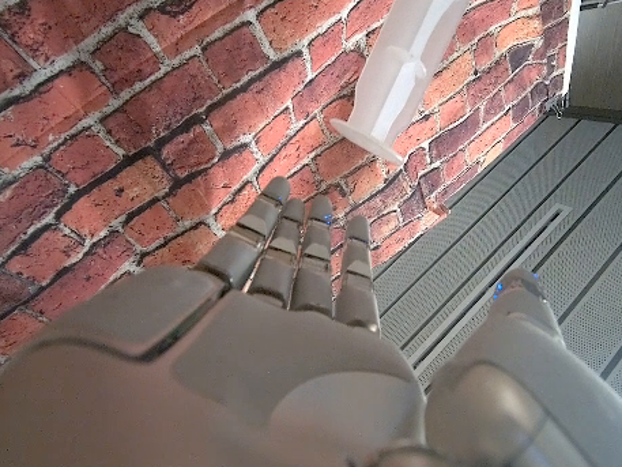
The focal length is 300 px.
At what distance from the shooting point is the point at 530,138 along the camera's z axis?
1990mm

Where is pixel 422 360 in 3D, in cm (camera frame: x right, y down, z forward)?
(52.2, 54.4, 134.4)

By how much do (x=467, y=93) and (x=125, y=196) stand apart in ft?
2.63

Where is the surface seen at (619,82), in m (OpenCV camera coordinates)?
(1.865, -0.843, 1.657)

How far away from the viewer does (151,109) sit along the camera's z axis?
0.51 m

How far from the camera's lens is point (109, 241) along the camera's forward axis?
1.979ft

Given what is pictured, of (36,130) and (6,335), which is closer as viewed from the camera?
(36,130)

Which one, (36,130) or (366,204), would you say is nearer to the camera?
(36,130)

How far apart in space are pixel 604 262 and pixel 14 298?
1961 millimetres

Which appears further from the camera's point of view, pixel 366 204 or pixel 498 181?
pixel 498 181

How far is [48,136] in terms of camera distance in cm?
50.7

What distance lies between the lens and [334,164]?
0.68m

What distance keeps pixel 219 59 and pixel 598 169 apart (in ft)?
6.85

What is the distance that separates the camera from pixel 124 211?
0.59 metres

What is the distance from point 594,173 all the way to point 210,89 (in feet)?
6.79

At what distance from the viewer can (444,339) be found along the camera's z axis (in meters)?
1.36

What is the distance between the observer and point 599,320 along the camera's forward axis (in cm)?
111.2
